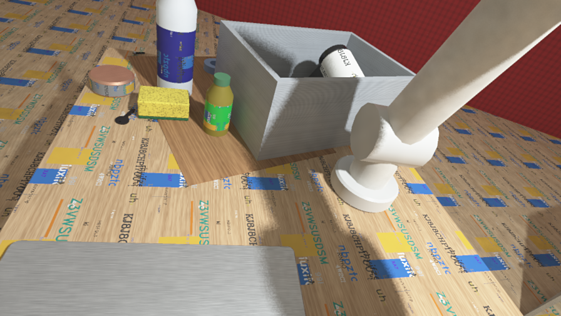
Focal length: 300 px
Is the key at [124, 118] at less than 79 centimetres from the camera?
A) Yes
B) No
A) Yes
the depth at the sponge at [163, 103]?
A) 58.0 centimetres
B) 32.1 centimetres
A) 58.0 centimetres
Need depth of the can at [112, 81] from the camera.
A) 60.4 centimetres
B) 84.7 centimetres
A) 60.4 centimetres
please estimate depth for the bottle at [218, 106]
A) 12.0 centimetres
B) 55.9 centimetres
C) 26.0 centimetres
B) 55.9 centimetres
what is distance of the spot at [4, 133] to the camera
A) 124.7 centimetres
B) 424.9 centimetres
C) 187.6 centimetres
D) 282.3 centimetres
A) 124.7 centimetres
